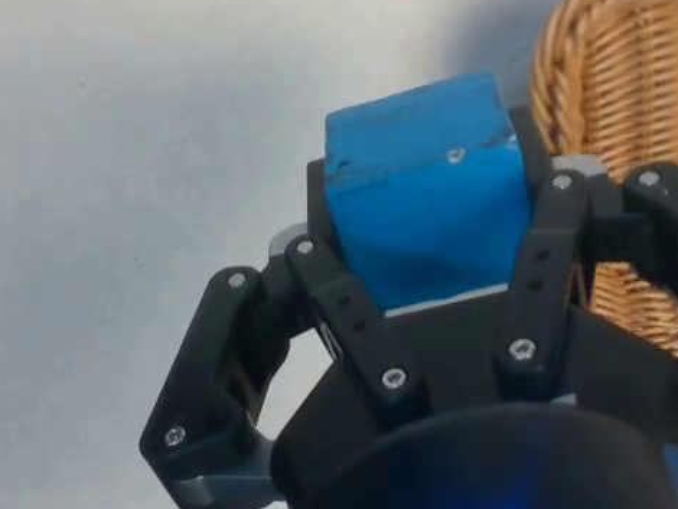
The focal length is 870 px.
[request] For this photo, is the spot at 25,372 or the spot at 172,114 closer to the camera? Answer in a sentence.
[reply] The spot at 172,114 is closest.
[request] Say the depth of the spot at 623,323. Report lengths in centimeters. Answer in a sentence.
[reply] Its depth is about 41.2 centimetres.
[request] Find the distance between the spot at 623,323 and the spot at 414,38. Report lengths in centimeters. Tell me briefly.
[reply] Roughly 16.4 centimetres in a straight line.
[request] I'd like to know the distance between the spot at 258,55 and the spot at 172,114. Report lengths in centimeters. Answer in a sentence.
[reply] They're about 4.7 centimetres apart.
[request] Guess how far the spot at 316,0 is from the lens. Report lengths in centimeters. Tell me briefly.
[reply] Roughly 35.9 centimetres.
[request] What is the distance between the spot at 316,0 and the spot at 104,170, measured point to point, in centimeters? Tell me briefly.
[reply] approx 12.2 centimetres
